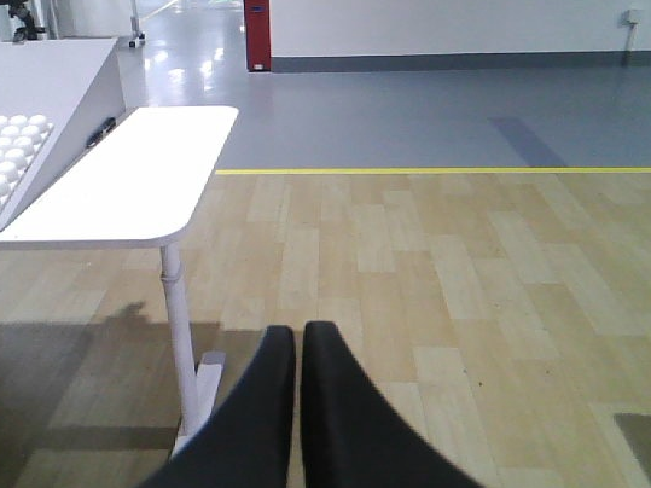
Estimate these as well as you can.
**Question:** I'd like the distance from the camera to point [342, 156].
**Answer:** 2.745 metres

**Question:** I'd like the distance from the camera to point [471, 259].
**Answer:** 1.965 metres

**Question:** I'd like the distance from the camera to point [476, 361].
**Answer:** 1.534 metres

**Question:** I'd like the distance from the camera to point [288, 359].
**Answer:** 0.100 metres

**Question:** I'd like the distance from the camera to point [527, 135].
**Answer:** 2.971 metres

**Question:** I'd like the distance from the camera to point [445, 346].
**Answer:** 1.581 metres

